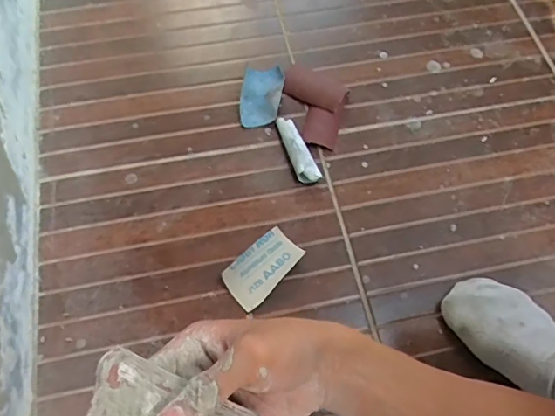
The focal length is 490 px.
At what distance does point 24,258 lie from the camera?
57.4 centimetres

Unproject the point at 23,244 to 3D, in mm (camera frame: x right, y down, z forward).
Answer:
(-302, 43, 579)

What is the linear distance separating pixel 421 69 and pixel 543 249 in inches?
12.53

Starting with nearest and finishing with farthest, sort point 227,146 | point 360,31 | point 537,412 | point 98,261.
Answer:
1. point 537,412
2. point 98,261
3. point 227,146
4. point 360,31

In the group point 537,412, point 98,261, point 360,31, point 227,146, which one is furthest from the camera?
point 360,31

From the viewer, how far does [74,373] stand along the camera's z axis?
1.762 feet

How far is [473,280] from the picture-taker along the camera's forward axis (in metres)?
0.579

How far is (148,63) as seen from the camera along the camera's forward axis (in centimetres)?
73.6

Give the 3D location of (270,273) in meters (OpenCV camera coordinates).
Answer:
(-0.008, 0.081, 0.597)

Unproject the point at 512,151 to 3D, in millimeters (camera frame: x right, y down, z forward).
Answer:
(329, -79, 682)

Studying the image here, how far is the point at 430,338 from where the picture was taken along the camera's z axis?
1.870ft

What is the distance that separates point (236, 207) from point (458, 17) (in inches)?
19.61

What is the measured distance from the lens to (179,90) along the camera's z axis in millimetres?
725

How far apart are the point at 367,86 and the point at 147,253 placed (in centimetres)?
40.2

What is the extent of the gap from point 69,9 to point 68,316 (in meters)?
0.517

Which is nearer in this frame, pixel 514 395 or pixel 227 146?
pixel 514 395

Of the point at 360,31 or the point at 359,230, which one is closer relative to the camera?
the point at 359,230

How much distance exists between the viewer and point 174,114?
709 mm

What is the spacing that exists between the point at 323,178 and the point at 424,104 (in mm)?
204

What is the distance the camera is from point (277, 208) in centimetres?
64.2

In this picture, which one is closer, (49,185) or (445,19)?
(49,185)

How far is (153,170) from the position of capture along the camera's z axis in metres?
0.664

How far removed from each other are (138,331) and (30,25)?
505 mm
